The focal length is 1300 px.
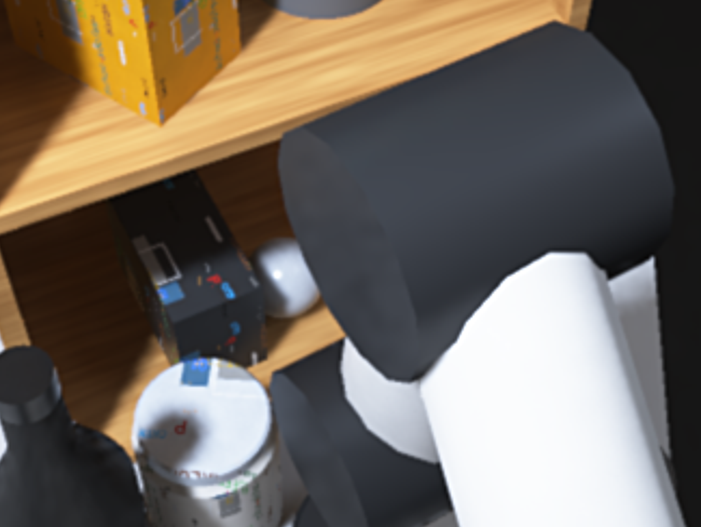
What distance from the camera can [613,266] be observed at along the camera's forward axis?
0.488 m

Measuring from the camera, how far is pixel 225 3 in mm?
666

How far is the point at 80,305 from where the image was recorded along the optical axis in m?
0.939

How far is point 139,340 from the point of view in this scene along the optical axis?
92.2 cm

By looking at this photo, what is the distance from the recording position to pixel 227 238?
0.862 m

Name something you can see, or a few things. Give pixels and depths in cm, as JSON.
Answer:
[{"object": "jar", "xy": [210, 463], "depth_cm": 74.1}, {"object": "ball", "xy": [283, 277], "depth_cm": 89.2}]

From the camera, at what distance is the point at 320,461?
2.138ft

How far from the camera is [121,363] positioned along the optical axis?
35.86 inches

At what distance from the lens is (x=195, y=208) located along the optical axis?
0.877 meters
